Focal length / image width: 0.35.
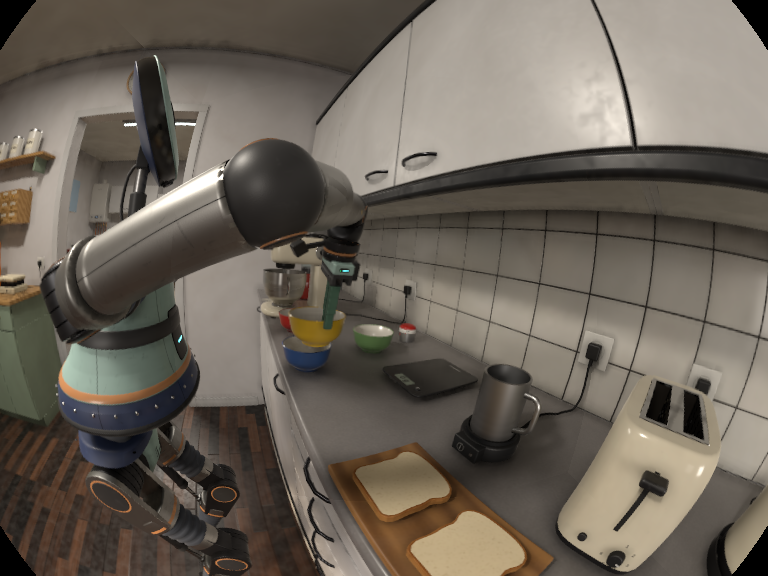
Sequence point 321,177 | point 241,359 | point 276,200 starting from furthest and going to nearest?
point 241,359 > point 321,177 > point 276,200

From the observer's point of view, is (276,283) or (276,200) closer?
(276,200)

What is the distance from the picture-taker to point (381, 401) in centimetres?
56.4

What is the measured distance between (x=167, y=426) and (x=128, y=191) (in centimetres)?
499.5

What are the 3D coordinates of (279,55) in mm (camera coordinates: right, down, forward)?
(-768, -1709, 1378)

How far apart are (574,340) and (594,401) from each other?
17.1cm

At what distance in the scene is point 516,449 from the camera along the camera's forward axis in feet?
1.320

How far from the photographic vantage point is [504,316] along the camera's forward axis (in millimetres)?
777

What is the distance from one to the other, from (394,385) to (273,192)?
0.583m

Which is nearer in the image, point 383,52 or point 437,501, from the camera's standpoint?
point 437,501

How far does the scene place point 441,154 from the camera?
53.5 centimetres

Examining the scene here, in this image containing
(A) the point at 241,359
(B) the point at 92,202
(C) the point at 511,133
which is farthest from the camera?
(B) the point at 92,202

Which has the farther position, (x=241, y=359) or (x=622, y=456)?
(x=241, y=359)

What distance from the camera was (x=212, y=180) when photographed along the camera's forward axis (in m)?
0.155

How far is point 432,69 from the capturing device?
54.6 centimetres

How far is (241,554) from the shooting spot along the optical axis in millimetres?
386

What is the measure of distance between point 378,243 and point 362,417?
1127mm

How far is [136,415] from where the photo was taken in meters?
0.274

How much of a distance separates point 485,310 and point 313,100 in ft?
6.010

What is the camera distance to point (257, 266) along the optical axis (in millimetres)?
1670

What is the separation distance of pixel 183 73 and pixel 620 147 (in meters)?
2.309

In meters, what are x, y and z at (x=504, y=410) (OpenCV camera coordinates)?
(0.190, 0.194, 0.371)

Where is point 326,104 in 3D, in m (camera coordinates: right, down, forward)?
(-0.424, -1.352, 1.659)
